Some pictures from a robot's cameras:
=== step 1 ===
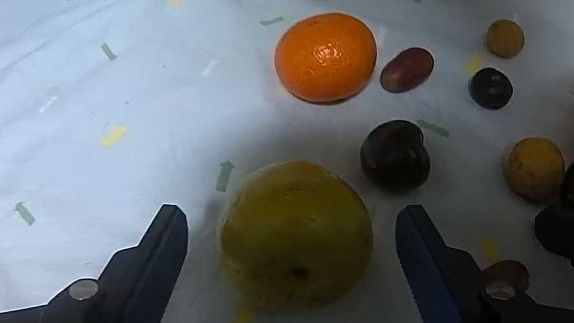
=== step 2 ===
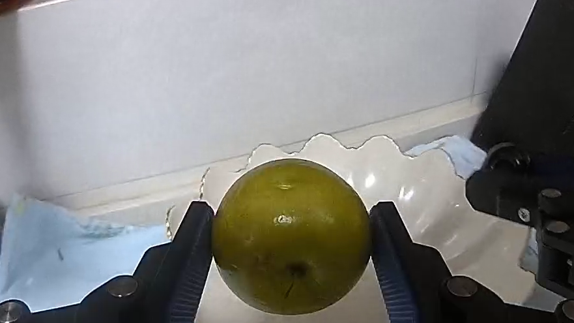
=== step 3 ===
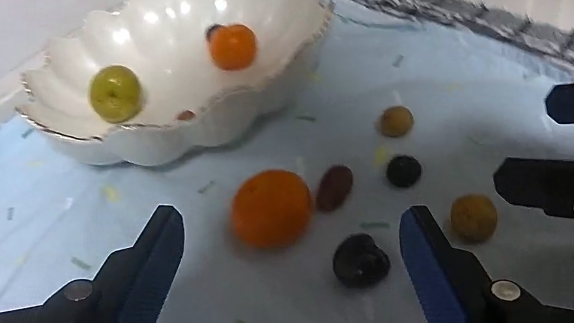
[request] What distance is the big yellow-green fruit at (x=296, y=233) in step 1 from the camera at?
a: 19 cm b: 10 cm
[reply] b
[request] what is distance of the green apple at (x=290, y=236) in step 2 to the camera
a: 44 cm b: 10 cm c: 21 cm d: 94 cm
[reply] b
